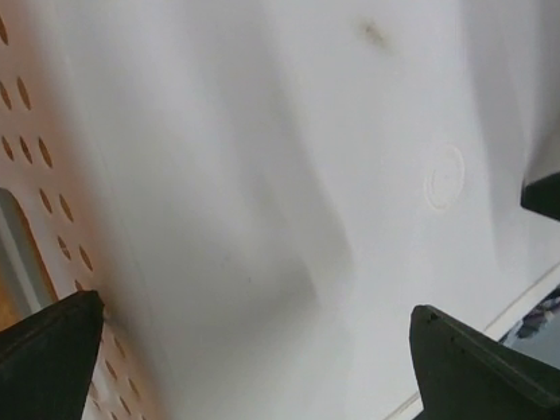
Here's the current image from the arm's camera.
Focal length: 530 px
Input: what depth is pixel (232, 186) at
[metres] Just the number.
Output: 0.138
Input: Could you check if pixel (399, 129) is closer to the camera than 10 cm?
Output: no
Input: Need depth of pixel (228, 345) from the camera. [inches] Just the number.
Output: 5.7
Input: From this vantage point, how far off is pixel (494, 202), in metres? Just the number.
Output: 0.227
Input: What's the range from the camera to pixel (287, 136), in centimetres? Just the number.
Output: 14.9
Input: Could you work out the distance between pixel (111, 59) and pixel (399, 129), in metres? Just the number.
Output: 0.101
